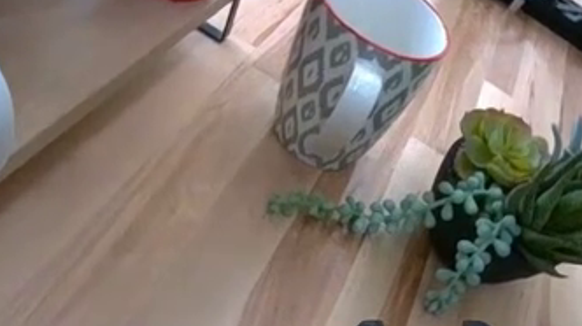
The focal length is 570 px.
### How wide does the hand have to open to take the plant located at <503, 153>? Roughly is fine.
About 53 millimetres

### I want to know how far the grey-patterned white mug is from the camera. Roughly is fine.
About 352 millimetres

